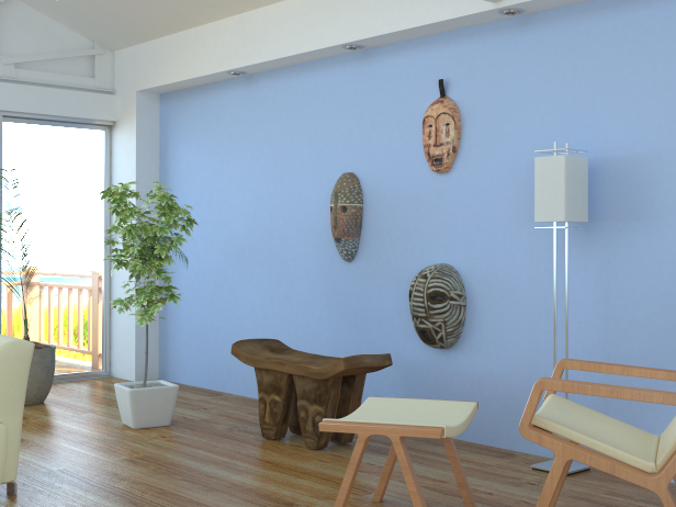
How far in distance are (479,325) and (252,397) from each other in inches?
84.1

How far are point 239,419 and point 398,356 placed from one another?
41.5 inches

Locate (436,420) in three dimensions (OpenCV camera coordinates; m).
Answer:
(0.36, 0.62, 3.58)

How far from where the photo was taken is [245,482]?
4312 millimetres

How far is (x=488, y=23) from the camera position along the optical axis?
5011 millimetres

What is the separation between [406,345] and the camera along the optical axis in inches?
216

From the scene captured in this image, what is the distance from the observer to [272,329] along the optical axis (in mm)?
6474

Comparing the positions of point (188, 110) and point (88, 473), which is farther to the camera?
point (188, 110)

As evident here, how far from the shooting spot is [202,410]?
242 inches

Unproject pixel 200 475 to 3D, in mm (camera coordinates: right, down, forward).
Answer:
(-617, 1000, 4441)

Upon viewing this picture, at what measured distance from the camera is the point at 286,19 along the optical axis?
6.01m

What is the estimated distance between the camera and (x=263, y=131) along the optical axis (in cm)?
654

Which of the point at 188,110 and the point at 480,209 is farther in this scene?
the point at 188,110

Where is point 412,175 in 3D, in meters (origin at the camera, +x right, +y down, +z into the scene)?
(0.42, -0.44, 5.45)

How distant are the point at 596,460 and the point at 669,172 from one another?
1.64m

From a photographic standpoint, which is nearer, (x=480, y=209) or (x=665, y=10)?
(x=665, y=10)

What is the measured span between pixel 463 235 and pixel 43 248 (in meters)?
3.69

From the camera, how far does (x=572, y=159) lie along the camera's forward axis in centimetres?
437

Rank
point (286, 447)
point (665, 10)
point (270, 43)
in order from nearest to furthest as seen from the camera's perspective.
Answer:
point (665, 10), point (286, 447), point (270, 43)

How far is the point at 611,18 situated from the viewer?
4.43 metres

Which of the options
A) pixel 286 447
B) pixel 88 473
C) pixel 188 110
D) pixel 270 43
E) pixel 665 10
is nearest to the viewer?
pixel 665 10

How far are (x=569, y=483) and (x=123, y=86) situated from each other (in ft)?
16.1

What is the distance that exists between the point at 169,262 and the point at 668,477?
3.61 meters
